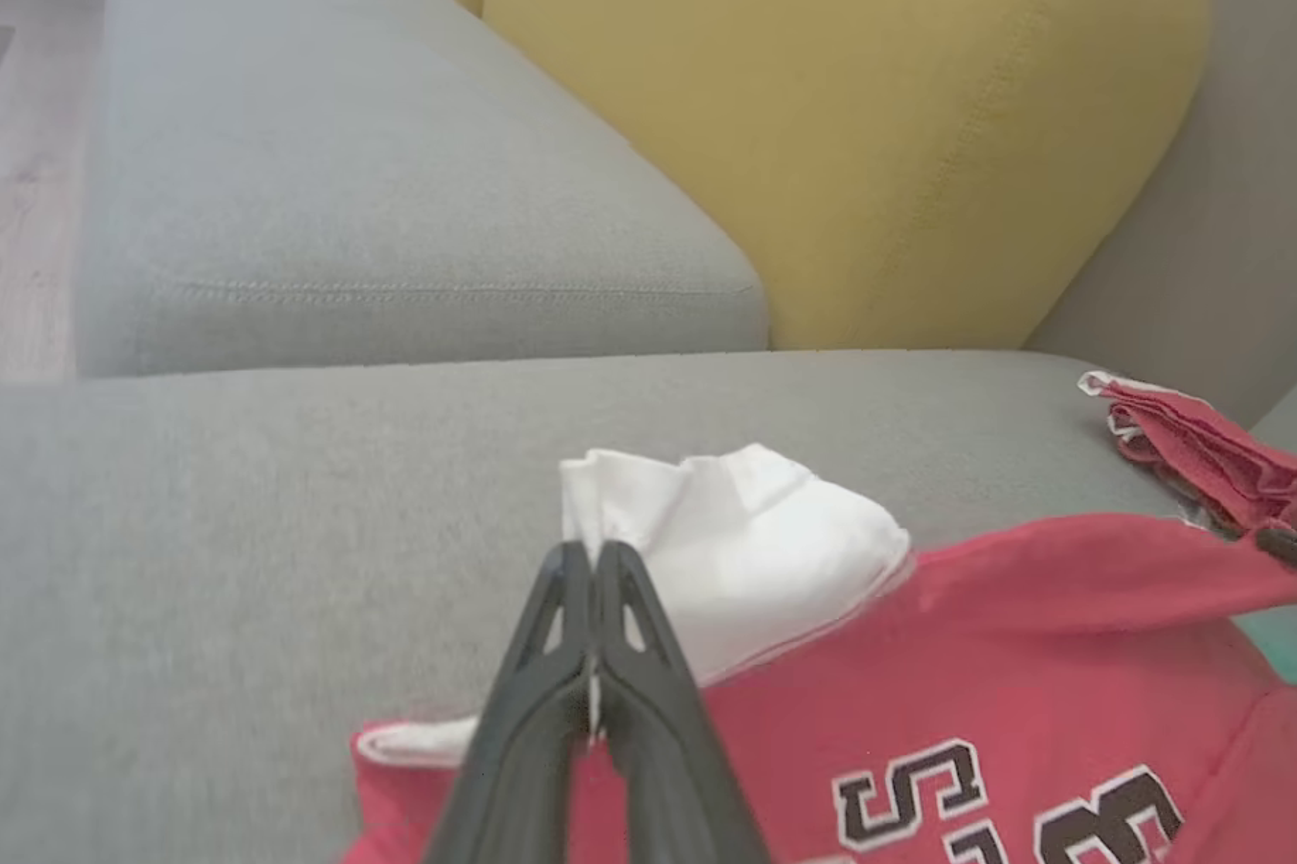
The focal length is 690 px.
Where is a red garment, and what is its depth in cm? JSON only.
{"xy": [1259, 484], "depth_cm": 38.9}
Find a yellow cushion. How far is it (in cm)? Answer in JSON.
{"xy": [907, 116], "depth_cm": 56.5}
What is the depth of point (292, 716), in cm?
20.0
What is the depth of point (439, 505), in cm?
27.6
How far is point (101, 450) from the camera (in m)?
0.264
